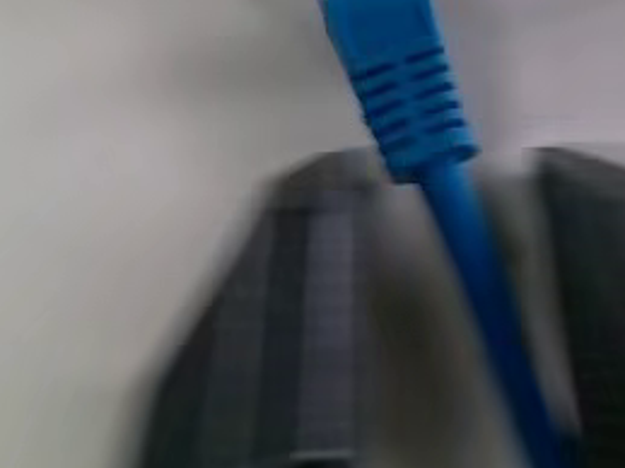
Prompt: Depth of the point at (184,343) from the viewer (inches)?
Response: About 2.8 inches.

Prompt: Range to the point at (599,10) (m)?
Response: About 0.114 metres.

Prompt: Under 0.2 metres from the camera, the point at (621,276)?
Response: Yes.

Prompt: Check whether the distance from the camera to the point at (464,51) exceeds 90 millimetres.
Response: Yes.

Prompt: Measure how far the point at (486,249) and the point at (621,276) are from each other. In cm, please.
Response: About 2.1 centimetres.

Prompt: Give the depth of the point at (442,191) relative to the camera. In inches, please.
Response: About 3.7 inches.

